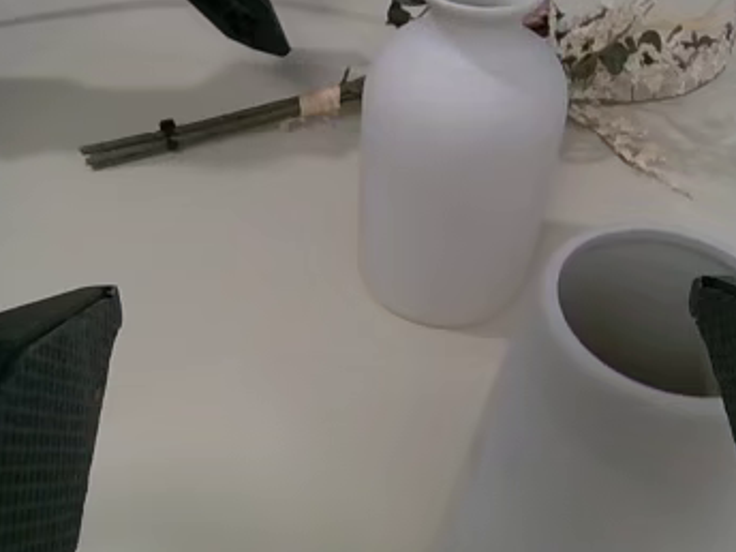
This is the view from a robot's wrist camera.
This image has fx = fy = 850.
<question>Camera distance of pixel 65,330?</question>
<answer>84 mm</answer>
<question>How far would I have to move to get from pixel 65,330 to pixel 88,185 in a straight line?</question>
<answer>339 mm</answer>
<question>Pixel 441,240 and pixel 88,185: how much farther off is the second one?</question>
<answer>80 mm</answer>
<question>Checking: how far is pixel 480,219 from my camera right now?</question>
<answer>314 mm</answer>
<question>Compare the depth of pixel 563,407 and pixel 420,270; which is closer to the camera?</question>
<answer>pixel 563,407</answer>
<question>In the actual world, pixel 379,285 is how far from pixel 441,240?</question>
<answer>43 mm</answer>
<question>Pixel 379,285 — depth?</question>
<answer>354 mm</answer>
